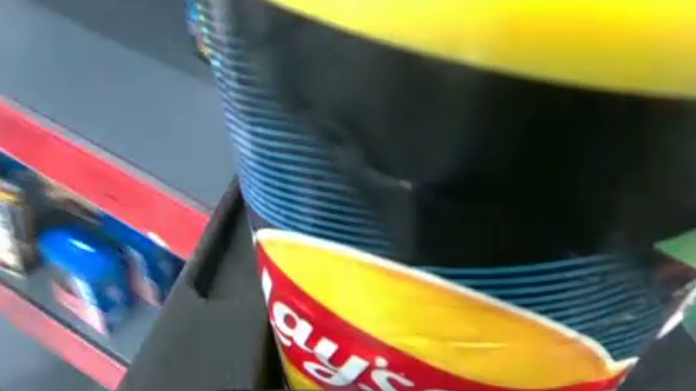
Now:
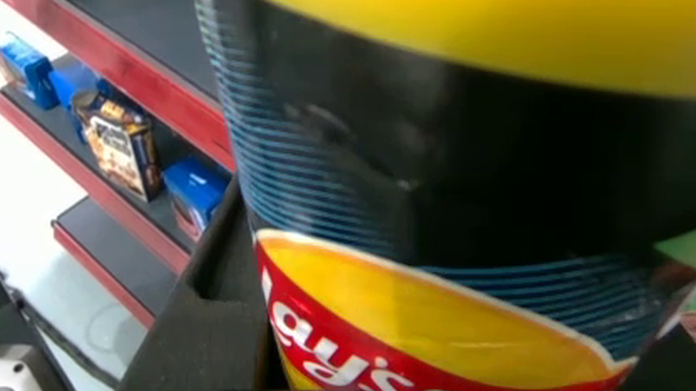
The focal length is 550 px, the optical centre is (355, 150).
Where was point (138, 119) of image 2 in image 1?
[10, 187]
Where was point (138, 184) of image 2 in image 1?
[9, 259]
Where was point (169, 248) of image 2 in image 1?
[50, 327]
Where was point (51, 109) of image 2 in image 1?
out of view
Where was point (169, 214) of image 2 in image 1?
[48, 290]
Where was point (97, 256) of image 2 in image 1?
out of view
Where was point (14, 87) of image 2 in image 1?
out of view
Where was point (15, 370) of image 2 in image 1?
out of view
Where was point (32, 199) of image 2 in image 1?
out of view
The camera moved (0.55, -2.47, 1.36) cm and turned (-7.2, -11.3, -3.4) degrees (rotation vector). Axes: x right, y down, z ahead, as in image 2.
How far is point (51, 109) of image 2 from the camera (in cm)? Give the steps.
In image 1: out of view, so can't triangulate
Depth: about 93.9 cm
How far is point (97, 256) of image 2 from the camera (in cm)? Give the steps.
In image 1: out of view, so can't triangulate
Depth: about 123.4 cm
